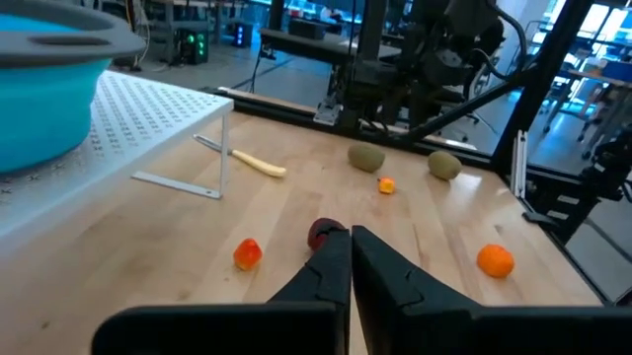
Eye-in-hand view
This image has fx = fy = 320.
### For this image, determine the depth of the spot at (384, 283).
68 millimeters

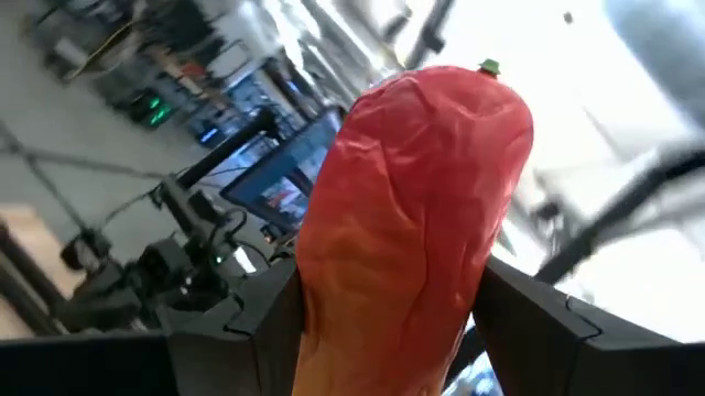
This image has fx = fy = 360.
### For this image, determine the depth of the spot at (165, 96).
4259 millimeters

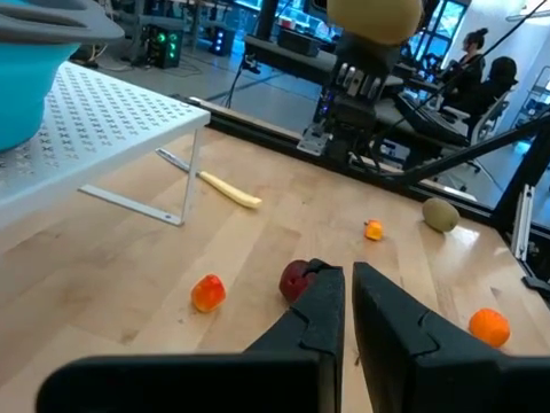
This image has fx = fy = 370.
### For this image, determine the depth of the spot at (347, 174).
749 millimeters

